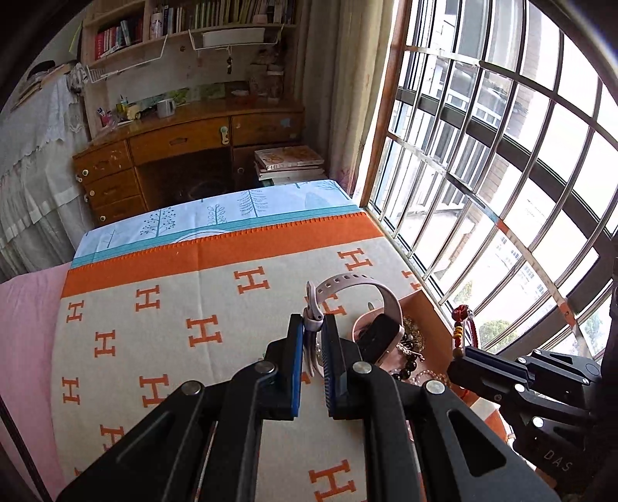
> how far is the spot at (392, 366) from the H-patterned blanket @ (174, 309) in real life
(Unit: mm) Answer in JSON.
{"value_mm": 314}
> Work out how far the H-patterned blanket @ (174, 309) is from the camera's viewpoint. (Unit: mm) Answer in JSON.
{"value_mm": 303}
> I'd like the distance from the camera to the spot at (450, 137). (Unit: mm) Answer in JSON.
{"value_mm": 575}
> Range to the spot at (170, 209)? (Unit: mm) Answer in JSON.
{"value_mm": 460}
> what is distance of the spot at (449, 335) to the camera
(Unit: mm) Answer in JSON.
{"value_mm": 261}
